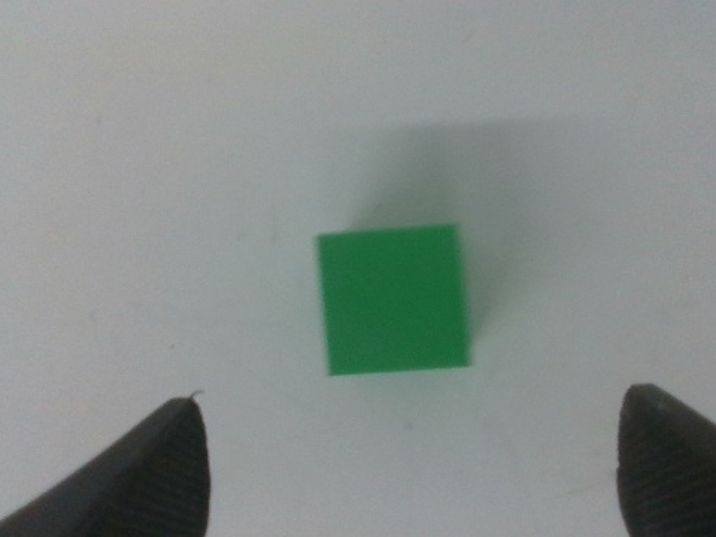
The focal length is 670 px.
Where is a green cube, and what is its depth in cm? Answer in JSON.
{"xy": [394, 296], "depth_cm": 22.3}
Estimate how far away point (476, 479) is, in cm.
27.2
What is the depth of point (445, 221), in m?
0.273
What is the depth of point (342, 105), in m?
0.277
